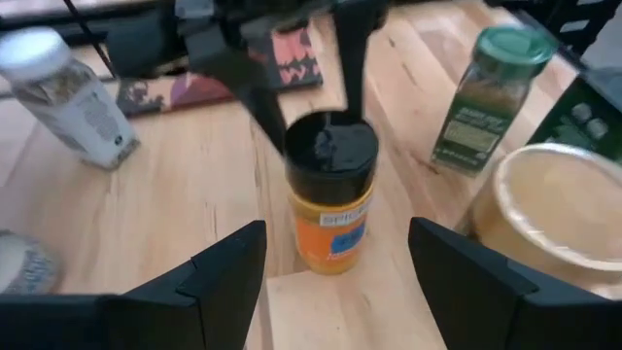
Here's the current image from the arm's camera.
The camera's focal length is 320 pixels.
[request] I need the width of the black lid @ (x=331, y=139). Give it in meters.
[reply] Something like 0.041 meters.
